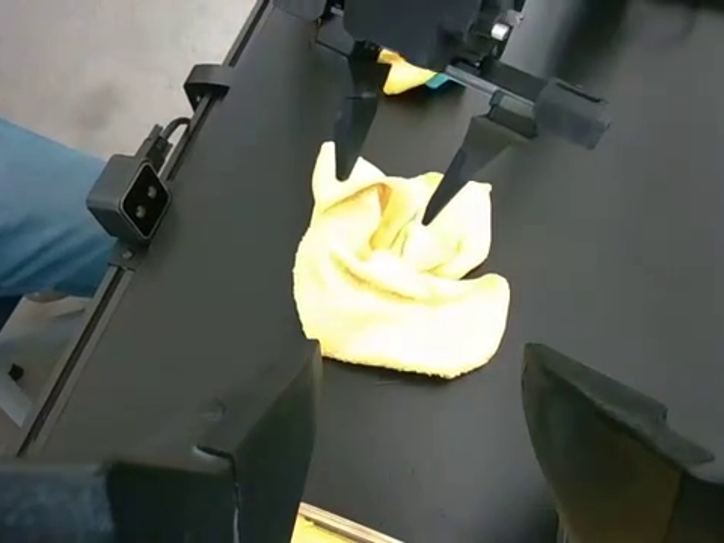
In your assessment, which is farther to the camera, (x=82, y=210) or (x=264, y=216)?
(x=82, y=210)

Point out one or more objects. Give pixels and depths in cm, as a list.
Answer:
- cloth (389, 190): 34.7 cm

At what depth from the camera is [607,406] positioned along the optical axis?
0.07 m

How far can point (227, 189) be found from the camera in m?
0.39

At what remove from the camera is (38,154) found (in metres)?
0.70

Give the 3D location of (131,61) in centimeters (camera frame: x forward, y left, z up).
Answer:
(162.1, 75.4, 69.1)

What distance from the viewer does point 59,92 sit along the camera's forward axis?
1.55 metres

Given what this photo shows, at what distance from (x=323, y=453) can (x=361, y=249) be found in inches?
5.09

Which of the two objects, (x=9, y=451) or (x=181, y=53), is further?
(x=181, y=53)

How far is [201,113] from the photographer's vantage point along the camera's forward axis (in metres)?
0.43

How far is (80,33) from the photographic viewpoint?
167.8 centimetres

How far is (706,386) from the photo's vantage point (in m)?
0.32

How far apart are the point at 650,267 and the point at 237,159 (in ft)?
1.11

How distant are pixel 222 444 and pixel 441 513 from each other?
26.4 centimetres

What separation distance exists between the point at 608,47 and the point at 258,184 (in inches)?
14.91

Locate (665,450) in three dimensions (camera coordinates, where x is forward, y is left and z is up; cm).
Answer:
(6.0, -3.8, -2.3)

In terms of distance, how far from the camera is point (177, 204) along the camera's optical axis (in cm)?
38.0
